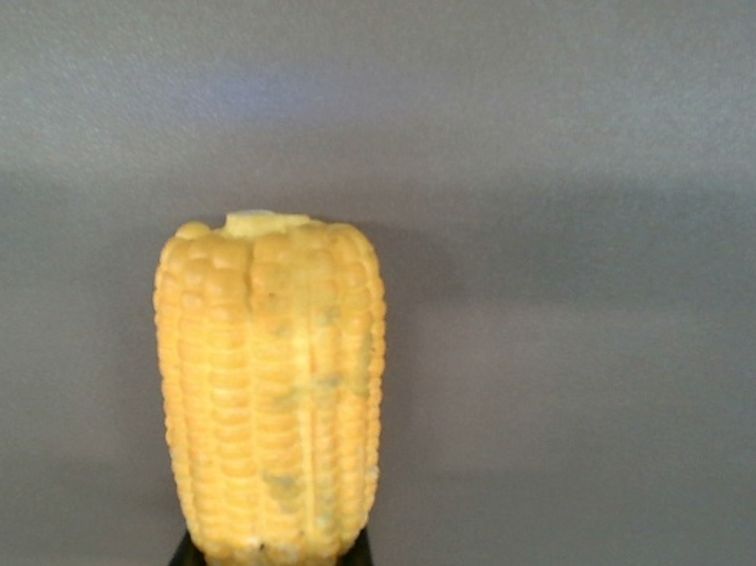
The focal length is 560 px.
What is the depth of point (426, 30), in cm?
12.9
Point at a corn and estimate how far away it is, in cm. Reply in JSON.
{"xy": [272, 300], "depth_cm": 11.2}
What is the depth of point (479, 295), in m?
0.148
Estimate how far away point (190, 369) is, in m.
0.117
